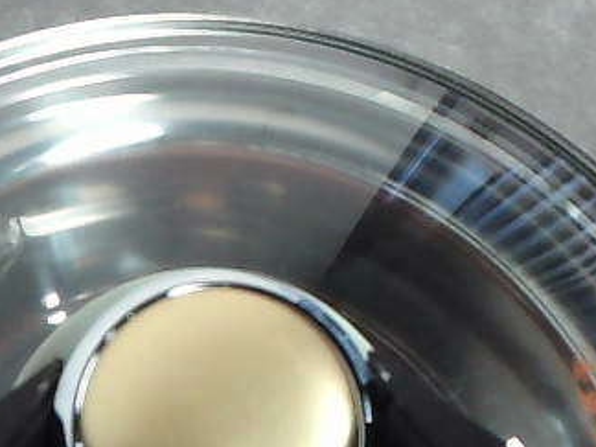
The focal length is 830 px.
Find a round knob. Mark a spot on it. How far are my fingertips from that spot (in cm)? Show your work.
Where the fingertips would meet: at (215, 383), depth ≈ 13.3 cm
Round knob: at (221, 414), depth ≈ 10.5 cm
Forward = object depth - fingertip depth = 10.5 - 13.3 = -2.8 cm
Right of the fingertips ≈ 0.1 cm
Down from the fingertips ≈ -0.2 cm
Distance = sqrt(forward^2 + right^2 + down^2) = sqrt((-2.8)^2 + 0.1^2 + (-0.2)^2) = 2.8 cm
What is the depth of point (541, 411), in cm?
18.3
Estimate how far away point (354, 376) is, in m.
0.112
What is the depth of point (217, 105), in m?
0.208
